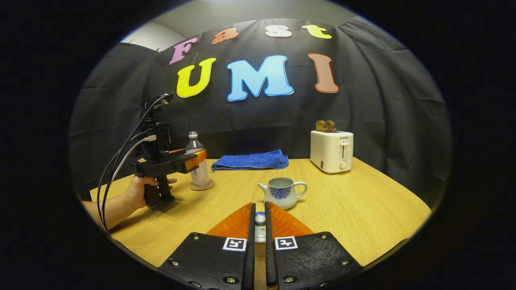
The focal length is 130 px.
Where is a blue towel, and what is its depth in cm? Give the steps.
Position in the image: (267, 160)
Endpoints: (215, 162), (288, 158)
Size in the image = √((288 - 215)² + (162 - 158)²) = 73 px
True size ≈ 34.3 cm
Distance from the camera = focal length · true size / size in the image = 130 · 34.3 / 73 = 61.1 cm
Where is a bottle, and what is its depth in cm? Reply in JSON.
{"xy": [199, 173], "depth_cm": 36.8}
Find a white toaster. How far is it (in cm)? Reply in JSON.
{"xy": [330, 144], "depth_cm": 39.4}
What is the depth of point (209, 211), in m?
0.253
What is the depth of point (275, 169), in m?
0.537
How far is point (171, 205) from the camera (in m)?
0.258
